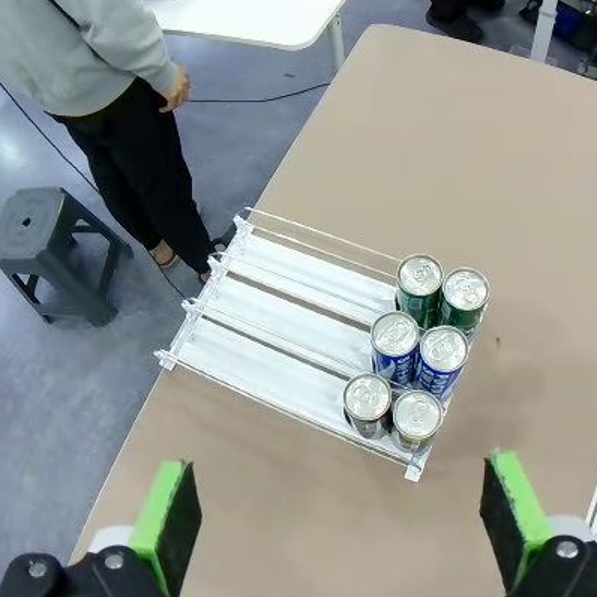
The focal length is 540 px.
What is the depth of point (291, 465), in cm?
65.5
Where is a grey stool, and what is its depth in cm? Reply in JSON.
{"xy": [41, 219], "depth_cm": 145.5}
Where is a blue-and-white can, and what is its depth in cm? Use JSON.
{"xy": [393, 330], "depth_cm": 57.1}
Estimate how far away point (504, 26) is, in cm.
231.0
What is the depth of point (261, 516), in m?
0.631
